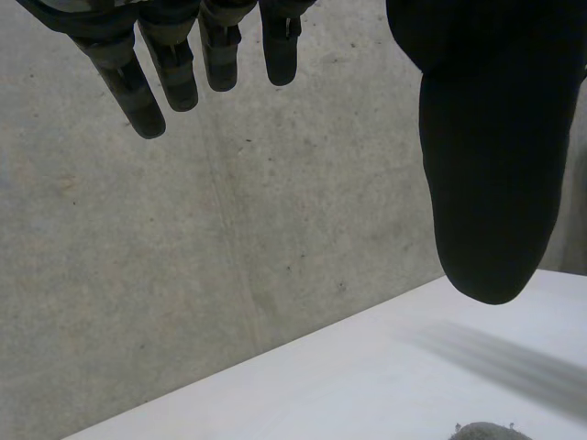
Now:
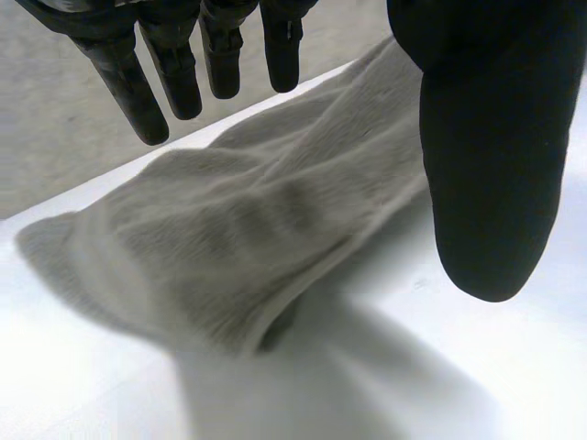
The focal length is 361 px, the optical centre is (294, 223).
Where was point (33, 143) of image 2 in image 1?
[103, 368]
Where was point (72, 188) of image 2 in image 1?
[124, 412]
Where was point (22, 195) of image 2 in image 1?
[76, 418]
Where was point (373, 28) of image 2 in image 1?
[415, 269]
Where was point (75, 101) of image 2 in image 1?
[150, 331]
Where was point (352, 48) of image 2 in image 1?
[396, 285]
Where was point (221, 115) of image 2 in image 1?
[273, 344]
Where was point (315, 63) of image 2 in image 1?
[363, 299]
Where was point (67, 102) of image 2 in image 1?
[143, 332]
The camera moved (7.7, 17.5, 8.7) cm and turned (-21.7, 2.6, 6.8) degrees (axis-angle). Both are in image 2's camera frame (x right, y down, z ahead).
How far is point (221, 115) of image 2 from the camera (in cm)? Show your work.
In image 1: (273, 344)
Lens distortion: small
With the camera's turn undone = (273, 344) rotated by (21.7, -2.6, -6.8) degrees = (264, 206)
Disparity in y = 206 - 115 = 91 px
Pixels from centre = 206 - 223 = -17 px
Depth = (focal length * move down - pixels from centre * move ahead) / disparity = (361 * 17.5 - (-17) * 8.7) / 91 = (6317.5 - (-147.9)) / 91 = 6465.4 / 91 = 71.0 cm
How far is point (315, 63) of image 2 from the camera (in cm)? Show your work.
In image 1: (363, 299)
Lens distortion: small
With the camera's turn undone = (363, 299) rotated by (21.7, -2.6, -6.8) degrees = (346, 153)
Disparity in y = 153 - 63 = 90 px
Pixels from centre = 153 - 223 = -70 px
Depth = (focal length * move down - pixels from centre * move ahead) / disparity = (361 * 17.5 - (-70) * 8.7) / 90 = (6317.5 - (-609)) / 90 = 6926.5 / 90 = 77.0 cm
